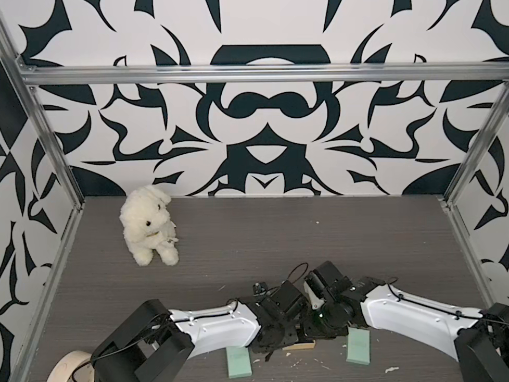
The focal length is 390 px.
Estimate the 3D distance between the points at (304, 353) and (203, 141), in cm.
63.2
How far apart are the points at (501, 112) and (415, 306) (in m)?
0.729
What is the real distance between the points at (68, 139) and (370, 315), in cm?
93.6
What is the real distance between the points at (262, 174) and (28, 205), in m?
0.652
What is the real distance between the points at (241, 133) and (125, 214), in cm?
39.5
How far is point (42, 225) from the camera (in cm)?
108.6
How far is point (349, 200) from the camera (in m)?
1.260
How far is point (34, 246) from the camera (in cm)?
102.0
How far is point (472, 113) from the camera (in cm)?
104.6
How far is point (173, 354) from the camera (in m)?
0.482
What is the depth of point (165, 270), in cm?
106.2
